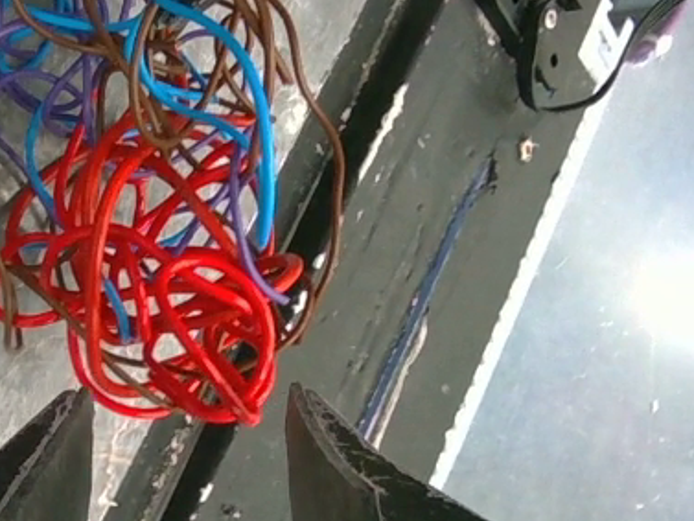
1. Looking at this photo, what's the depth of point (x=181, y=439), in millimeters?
261 millimeters
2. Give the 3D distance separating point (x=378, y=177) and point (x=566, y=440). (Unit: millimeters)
209 millimeters
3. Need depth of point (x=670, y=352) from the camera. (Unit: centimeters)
52.6 centimeters
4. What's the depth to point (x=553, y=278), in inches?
16.2 inches
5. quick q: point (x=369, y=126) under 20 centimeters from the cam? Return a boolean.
false
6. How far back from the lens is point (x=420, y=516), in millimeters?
89 millimeters
